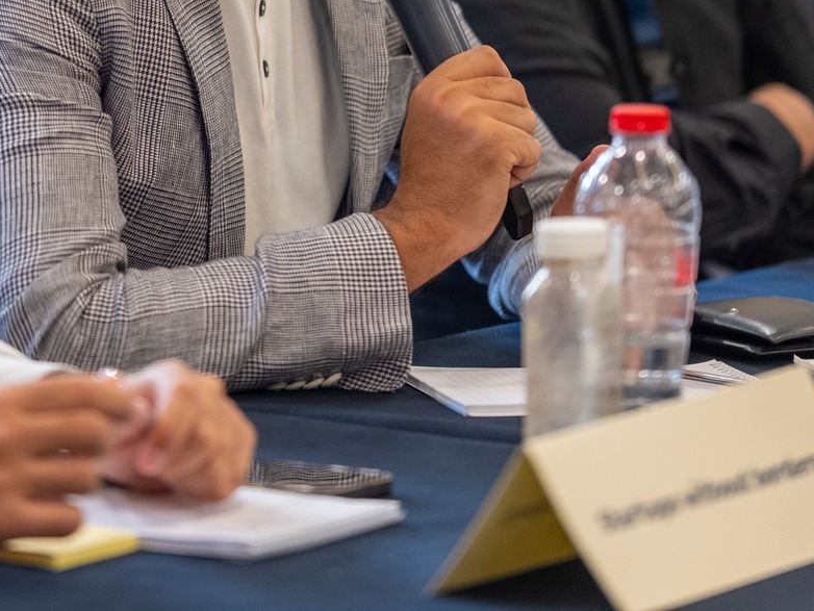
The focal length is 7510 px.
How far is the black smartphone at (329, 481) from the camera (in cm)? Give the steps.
Edges: (249, 472), (393, 484)
Real size across the line of sight: about 8.2 cm
Apparent size = sqrt((393 - 249)^2 + (484 - 472)^2) = 144 px
Depth = focal length * real size / apparent size = 7510 * 8.2 / 144 = 427.7 cm
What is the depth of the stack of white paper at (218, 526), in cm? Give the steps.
Edges: (83, 516), (400, 520)
Real size across the line of sight: about 17.7 cm
Apparent size = sqrt((400 - 83)^2 + (520 - 516)^2) = 317 px
Depth = focal length * real size / apparent size = 7510 * 17.7 / 317 = 419.3 cm
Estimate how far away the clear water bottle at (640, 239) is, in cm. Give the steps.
Edges: (611, 109), (681, 383)
Real size across the line of sight: about 16.6 cm
Apparent size = sqrt((681 - 611)^2 + (383 - 109)^2) = 283 px
Depth = focal length * real size / apparent size = 7510 * 16.6 / 283 = 440.5 cm
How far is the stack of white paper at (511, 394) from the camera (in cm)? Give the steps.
Edges: (410, 384), (751, 377)
Real size across the line of sight: about 20.2 cm
Apparent size = sqrt((751 - 410)^2 + (384 - 377)^2) = 341 px
Depth = focal length * real size / apparent size = 7510 * 20.2 / 341 = 444.9 cm
